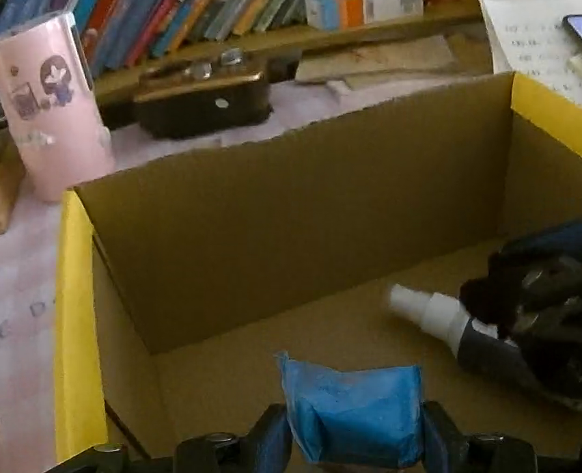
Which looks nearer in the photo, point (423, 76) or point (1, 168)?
point (1, 168)

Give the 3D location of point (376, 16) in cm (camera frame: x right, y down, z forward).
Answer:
(9.9, -28.2, 60.1)

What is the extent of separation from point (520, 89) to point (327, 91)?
12.23 inches

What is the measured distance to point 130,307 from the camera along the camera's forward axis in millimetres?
255

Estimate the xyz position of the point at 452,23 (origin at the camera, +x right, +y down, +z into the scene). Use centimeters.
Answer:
(20.5, -28.9, 61.8)

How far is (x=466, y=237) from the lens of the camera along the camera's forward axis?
308mm

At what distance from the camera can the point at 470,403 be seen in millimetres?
231

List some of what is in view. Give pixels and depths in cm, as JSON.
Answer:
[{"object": "white-capped spray bottle", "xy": [445, 322], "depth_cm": 24.1}, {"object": "dark case", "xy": [203, 100], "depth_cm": 47.4}, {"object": "open cardboard box", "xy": [288, 223], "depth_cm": 25.8}, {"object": "shelf", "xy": [288, 43], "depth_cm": 58.8}, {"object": "pink cup", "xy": [46, 106], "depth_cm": 39.3}, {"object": "blue tissue packet", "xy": [353, 414], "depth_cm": 13.3}]

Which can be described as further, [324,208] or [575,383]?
[324,208]

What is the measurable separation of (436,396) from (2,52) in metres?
0.414

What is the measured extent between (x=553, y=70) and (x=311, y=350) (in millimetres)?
376

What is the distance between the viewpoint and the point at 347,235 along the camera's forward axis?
0.276 metres

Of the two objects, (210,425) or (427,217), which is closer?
(210,425)

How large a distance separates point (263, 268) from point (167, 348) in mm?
74

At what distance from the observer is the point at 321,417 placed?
0.137 meters

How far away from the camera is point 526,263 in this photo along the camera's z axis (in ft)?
0.516

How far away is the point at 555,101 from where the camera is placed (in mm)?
226

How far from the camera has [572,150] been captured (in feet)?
0.729
